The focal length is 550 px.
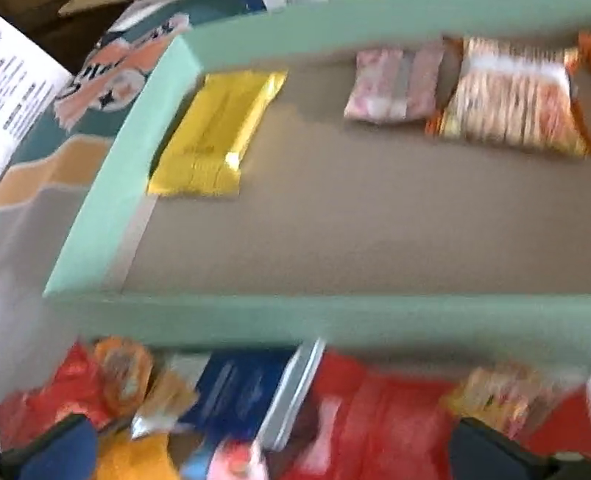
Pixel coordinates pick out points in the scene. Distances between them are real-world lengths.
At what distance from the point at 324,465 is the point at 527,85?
223 millimetres

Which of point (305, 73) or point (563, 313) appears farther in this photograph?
point (305, 73)

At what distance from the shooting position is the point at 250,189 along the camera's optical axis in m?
0.34

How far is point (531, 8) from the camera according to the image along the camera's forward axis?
12.53 inches

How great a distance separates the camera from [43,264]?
14.34 inches

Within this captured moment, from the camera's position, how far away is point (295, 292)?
0.28 metres

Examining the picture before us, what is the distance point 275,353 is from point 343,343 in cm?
3.2

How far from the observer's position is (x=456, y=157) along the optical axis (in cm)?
30.5

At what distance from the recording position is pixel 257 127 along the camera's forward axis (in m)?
0.38

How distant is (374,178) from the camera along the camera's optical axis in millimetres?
313

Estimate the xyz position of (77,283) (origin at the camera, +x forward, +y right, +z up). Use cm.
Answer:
(28.6, -12.0, -2.2)

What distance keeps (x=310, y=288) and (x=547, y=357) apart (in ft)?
0.41

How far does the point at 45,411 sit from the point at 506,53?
328mm

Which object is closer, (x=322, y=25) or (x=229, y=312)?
(x=229, y=312)

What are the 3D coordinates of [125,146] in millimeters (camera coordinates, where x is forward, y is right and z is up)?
(335, -107, 61)

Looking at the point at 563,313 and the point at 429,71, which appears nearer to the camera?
the point at 563,313

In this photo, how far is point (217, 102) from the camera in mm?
374

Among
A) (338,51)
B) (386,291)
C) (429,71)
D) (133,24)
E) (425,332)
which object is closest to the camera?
(425,332)

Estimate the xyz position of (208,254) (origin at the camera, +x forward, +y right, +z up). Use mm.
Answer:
(318, -51, -8)

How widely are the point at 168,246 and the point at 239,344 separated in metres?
0.11

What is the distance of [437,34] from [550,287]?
0.20m

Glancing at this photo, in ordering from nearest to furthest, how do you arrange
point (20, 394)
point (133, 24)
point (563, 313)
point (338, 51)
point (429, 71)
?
point (563, 313) → point (20, 394) → point (429, 71) → point (338, 51) → point (133, 24)

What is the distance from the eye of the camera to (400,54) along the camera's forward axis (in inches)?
14.31
